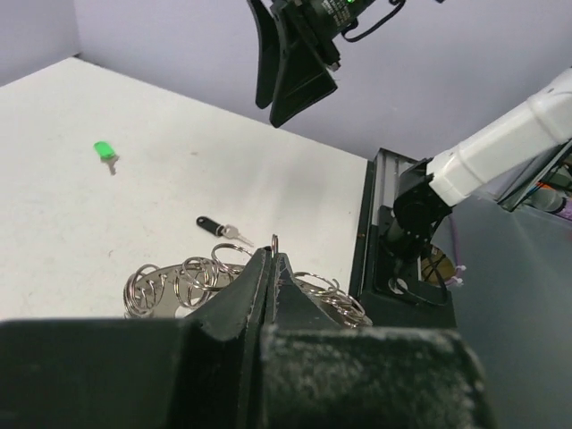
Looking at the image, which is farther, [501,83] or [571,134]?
[501,83]

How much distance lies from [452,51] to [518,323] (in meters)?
0.482

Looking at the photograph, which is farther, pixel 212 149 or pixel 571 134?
pixel 212 149

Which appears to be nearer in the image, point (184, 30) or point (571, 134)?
point (571, 134)

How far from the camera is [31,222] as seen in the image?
45.5 centimetres

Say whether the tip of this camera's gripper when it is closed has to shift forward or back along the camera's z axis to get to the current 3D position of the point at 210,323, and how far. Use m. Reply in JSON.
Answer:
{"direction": "back", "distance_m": 0.075}

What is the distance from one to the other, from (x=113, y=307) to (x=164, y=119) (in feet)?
1.364

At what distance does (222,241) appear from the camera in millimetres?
506

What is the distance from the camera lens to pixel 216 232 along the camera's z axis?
0.509 meters

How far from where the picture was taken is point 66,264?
425 millimetres

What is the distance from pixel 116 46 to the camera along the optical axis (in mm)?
790

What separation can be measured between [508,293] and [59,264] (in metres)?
0.661

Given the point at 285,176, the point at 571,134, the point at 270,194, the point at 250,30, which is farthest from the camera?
the point at 250,30

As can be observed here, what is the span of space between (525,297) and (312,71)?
1.677 ft

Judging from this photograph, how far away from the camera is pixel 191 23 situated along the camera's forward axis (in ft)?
2.352

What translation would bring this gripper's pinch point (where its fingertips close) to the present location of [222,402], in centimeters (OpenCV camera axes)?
(-0.5, 1.3, -9.3)

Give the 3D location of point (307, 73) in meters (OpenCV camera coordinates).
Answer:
(0.023, -0.148, 0.358)

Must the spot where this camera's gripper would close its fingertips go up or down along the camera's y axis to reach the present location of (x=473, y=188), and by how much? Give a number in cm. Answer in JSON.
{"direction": "up", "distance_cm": 5.6}

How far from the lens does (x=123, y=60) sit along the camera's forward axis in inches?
31.78

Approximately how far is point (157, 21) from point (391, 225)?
63.4cm

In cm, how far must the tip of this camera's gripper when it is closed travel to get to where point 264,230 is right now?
39.3

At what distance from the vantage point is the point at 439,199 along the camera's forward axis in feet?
1.512

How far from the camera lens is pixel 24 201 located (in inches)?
18.71

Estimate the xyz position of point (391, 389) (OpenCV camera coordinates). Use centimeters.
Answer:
(0.9, 1.5, 3.0)

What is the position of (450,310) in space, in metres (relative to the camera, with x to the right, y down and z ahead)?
(0.243, 0.135, 0.511)

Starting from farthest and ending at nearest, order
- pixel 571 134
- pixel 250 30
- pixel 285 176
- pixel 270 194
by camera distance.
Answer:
pixel 250 30 > pixel 285 176 > pixel 270 194 > pixel 571 134
